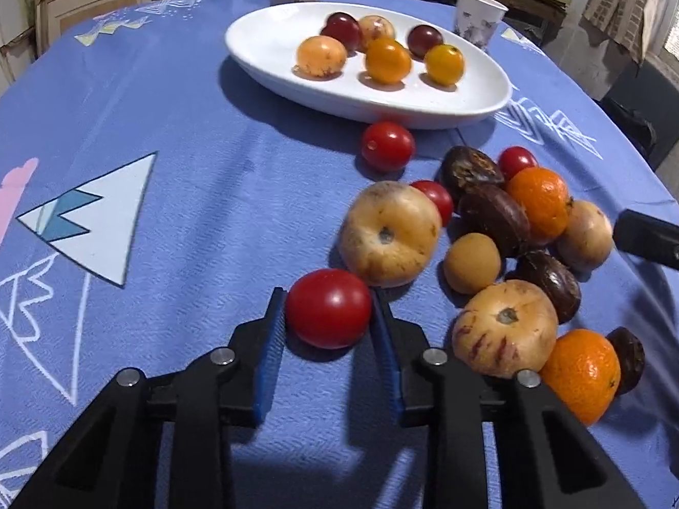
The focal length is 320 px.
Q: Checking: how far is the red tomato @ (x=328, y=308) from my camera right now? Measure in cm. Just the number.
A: 10.4
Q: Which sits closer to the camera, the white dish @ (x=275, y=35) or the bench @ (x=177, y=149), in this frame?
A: bench
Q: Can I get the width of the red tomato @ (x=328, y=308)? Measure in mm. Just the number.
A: 31
